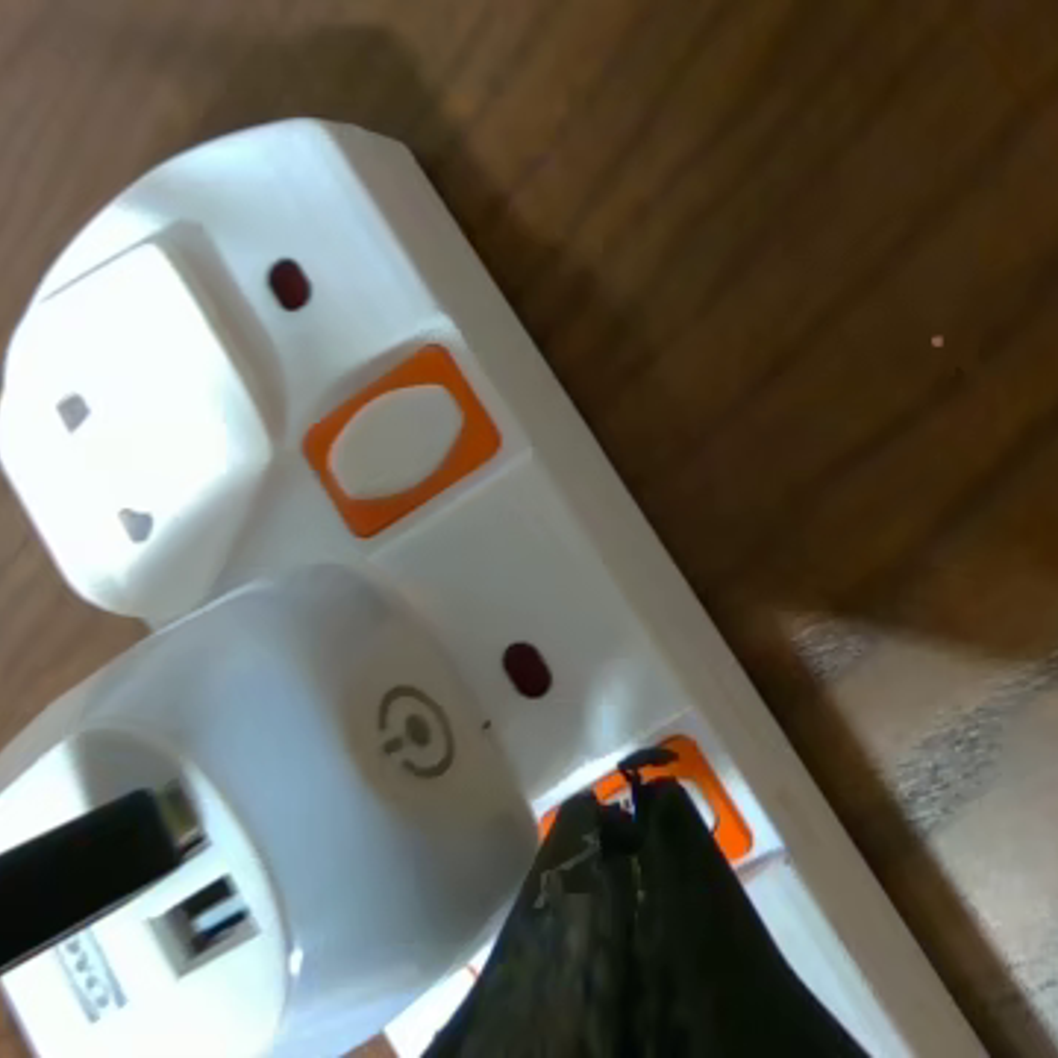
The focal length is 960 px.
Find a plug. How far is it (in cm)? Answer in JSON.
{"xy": [127, 424], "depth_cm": 12.5}
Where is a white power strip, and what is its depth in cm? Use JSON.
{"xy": [271, 336], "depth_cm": 11.8}
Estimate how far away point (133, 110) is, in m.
0.16
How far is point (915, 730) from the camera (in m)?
0.12
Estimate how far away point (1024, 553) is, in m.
0.11
